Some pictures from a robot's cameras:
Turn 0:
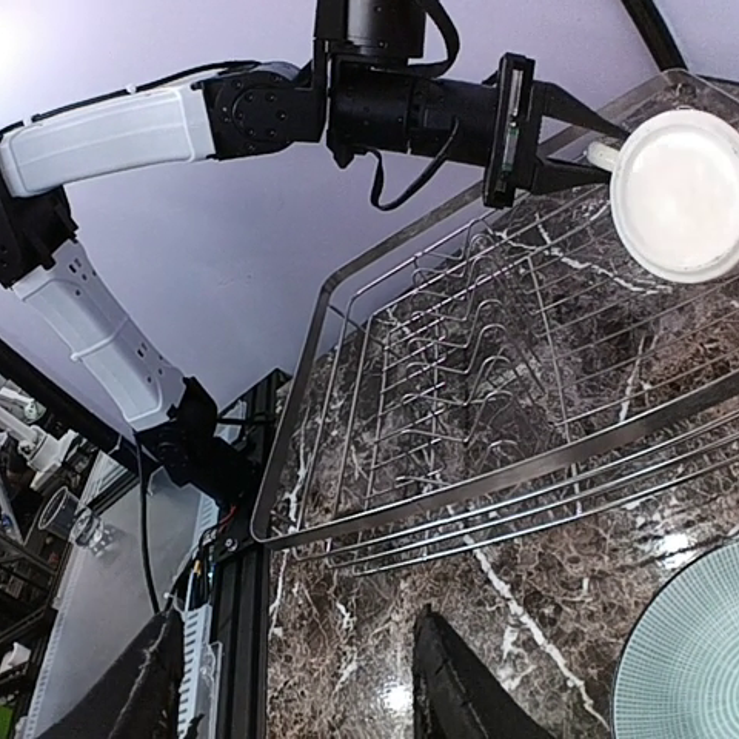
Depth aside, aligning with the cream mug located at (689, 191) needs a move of 21.7 cm right and 8.0 cm up.
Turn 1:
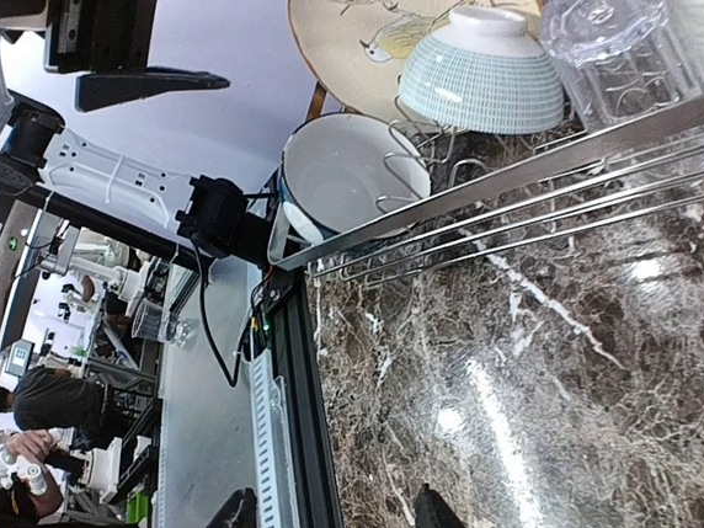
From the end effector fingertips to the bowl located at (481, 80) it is 21.6 cm.
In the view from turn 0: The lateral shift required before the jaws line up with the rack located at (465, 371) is 15.1 cm right.
